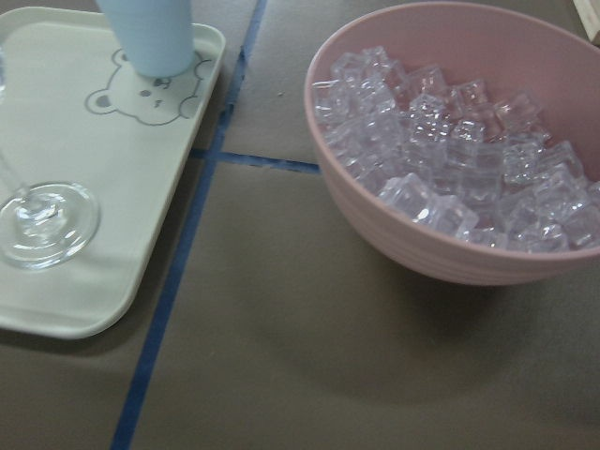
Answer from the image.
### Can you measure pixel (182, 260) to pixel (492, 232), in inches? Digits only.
7.5

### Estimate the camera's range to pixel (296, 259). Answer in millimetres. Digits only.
292

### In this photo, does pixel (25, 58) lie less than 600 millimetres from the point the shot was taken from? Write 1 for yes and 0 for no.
1

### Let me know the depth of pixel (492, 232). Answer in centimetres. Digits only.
24.4

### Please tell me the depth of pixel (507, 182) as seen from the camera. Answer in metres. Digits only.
0.261

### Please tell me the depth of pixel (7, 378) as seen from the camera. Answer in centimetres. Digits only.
24.4

